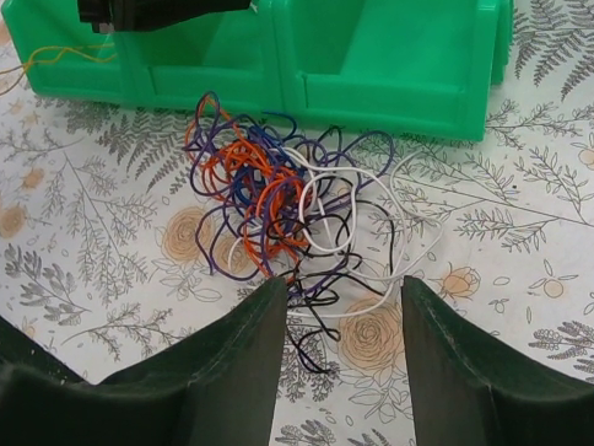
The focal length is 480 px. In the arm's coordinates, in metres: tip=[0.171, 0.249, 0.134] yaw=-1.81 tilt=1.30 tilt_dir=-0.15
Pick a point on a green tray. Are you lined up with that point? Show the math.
Green tray: pixel (378, 28)
Going straight down, the gripper lands at: (419, 350)
Error right in the image ≈ -0.013 m
Error up in the image ≈ 0.218 m
Image right, in the arm's axes = (cos(yaw), sin(yaw)) = (cos(-1.81), sin(-1.81)) = (-0.237, -0.972)
Image up, in the arm's axes = (-sin(yaw), cos(yaw)) = (0.972, -0.237)
Move = error right × image right + error up × image up = -0.013 × (-0.237, -0.972) + 0.218 × (0.972, -0.237) = (0.215, -0.039) m
New position = tip + move = (0.171, 0.249) + (0.215, -0.039) = (0.386, 0.210) m
Distance to move = √(0.215² + (-0.039)²) = 0.219 m
Lined up (within 0.02 m)? 0.219 ≥ 0.02, so no
